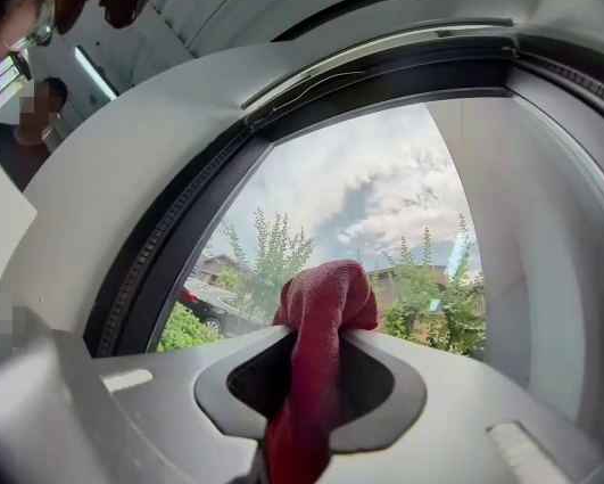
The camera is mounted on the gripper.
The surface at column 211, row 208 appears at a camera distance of 38.4 centimeters.
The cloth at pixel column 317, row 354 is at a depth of 7.4 centimeters.
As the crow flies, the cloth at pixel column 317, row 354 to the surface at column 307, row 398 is 2.4 centimeters.
